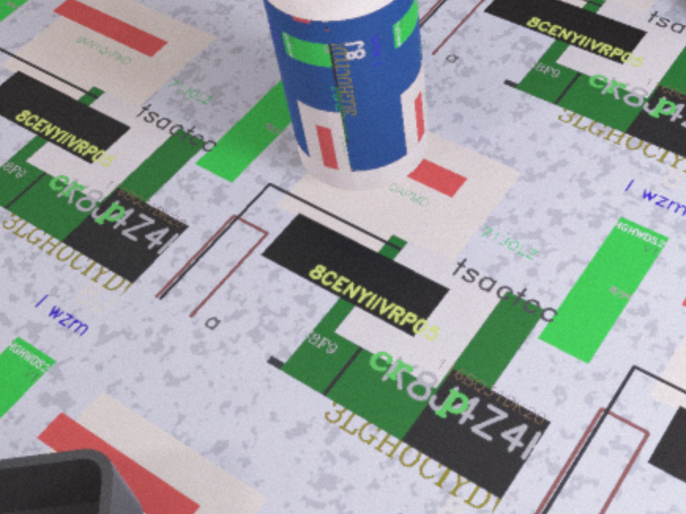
Pixel (384, 201) vs the bottle seen at (341, 2), which is nearer the lens?

The bottle seen at (341, 2).

How far off is pixel (384, 201) from the bottle seen at (341, 2)?

12.2 centimeters.

Camera-to-pixel (221, 199) range?

53.3 centimeters.

What's the camera depth reading for pixel (16, 473)?

41.2 centimeters.

